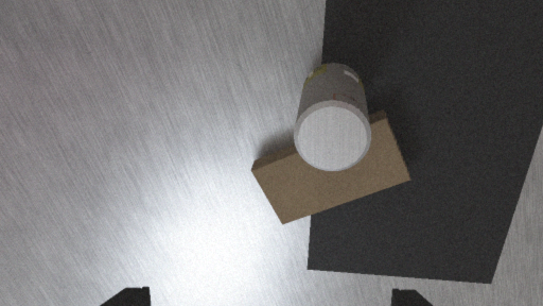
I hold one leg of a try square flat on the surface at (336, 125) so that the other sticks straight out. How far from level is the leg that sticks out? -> 90 deg
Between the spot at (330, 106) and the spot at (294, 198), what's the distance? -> 18.2 cm
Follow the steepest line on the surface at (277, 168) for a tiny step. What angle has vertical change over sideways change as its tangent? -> 1 deg
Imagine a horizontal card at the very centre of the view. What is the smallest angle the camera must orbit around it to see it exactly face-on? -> 28 deg
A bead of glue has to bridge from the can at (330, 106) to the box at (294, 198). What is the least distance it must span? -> 0.7 cm
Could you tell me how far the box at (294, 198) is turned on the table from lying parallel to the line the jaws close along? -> 26 deg
